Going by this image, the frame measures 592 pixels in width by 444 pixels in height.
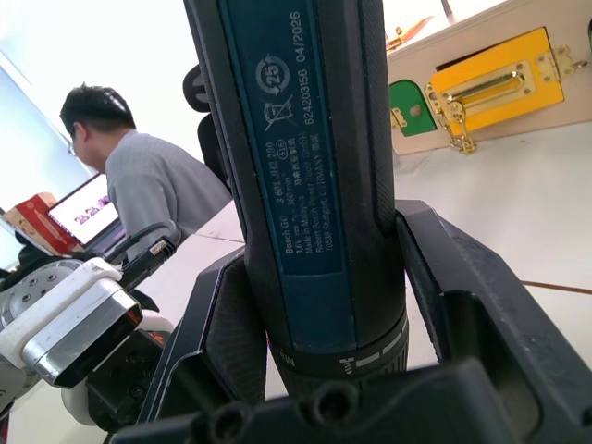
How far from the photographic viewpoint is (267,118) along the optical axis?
60 millimetres

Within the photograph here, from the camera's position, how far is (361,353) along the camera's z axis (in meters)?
0.08

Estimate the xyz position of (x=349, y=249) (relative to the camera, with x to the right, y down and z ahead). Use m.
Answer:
(0.010, 0.005, 0.068)

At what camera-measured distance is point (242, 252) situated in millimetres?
88

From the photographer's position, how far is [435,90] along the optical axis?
374mm

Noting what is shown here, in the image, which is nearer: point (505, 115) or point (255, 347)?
point (255, 347)

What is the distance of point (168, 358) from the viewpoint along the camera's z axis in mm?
61

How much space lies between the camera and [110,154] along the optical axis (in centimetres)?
95.7

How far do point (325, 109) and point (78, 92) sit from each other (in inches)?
46.84

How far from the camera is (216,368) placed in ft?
0.20

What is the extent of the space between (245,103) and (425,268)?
0.04 metres

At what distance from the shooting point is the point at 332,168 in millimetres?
62

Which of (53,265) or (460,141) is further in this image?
(460,141)

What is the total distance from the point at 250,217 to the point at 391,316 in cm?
3.8

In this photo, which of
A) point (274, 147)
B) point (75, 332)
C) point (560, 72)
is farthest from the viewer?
point (560, 72)

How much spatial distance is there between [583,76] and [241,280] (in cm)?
36.3

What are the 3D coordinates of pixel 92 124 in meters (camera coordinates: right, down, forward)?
(-0.578, -0.274, 1.021)

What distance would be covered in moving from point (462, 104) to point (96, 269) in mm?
355

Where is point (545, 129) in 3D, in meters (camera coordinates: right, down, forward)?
(0.242, -0.088, 0.347)

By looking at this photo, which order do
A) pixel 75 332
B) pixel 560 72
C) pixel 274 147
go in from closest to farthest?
1. pixel 274 147
2. pixel 75 332
3. pixel 560 72

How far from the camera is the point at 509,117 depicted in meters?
0.35

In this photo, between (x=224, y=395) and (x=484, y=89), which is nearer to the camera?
(x=224, y=395)

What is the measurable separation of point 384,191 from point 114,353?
14.7cm
